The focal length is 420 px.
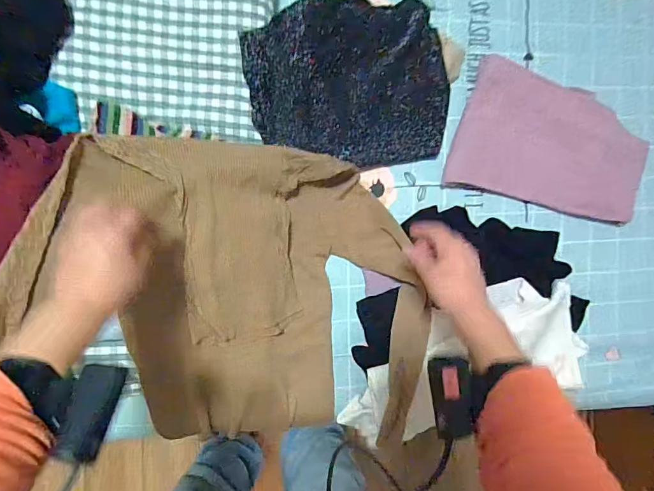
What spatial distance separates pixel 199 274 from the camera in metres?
0.513

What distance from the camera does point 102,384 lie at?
0.291 metres

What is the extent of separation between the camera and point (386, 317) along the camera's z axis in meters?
0.570

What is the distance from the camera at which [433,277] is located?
17.22 inches

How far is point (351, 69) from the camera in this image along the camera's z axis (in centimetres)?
57.0

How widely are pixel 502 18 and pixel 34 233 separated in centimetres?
73.2

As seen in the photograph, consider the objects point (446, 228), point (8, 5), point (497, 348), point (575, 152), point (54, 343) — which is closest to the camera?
point (54, 343)

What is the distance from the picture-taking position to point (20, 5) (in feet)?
1.712

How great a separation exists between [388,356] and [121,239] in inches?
14.11

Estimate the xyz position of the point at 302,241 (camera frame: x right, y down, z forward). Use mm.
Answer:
(-38, -4, 621)

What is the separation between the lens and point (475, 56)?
0.687 m

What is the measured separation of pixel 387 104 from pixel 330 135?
91mm

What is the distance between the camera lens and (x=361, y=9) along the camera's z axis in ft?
1.873

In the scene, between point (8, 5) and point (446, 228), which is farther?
point (8, 5)

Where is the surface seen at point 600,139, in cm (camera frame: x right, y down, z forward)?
(42.2, -16.0, 68.0)

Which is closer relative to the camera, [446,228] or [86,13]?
[446,228]

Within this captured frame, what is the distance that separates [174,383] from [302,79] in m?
0.431

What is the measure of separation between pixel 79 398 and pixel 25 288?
191mm

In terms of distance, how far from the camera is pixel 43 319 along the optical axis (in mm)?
313

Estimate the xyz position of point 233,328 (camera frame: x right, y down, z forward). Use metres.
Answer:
(-0.123, 0.110, 0.532)

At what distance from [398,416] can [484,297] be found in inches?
8.66

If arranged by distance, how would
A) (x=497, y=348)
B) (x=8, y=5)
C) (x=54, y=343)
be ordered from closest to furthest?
(x=54, y=343), (x=497, y=348), (x=8, y=5)

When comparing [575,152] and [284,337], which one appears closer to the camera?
[284,337]
